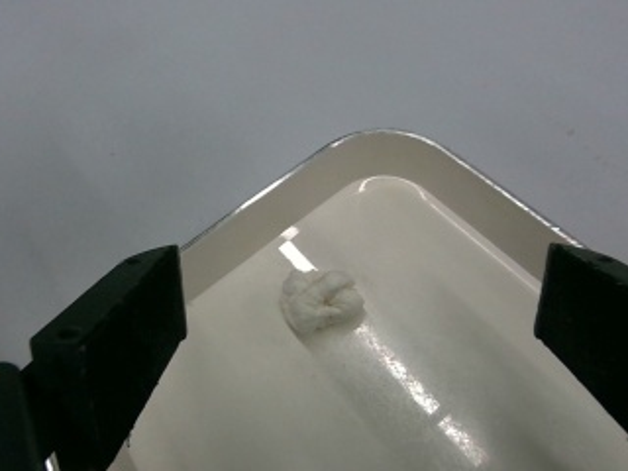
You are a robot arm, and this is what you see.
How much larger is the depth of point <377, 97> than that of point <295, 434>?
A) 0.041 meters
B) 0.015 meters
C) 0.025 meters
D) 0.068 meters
D
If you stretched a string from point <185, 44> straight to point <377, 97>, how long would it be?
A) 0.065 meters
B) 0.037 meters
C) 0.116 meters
C
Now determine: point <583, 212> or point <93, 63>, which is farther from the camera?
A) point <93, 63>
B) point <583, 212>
A
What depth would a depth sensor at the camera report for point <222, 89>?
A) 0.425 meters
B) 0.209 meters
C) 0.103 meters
B
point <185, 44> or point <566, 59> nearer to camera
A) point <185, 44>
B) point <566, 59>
B
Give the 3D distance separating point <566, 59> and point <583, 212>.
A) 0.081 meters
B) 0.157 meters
A
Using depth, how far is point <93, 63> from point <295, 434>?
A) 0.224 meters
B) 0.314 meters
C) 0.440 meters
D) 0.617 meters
A
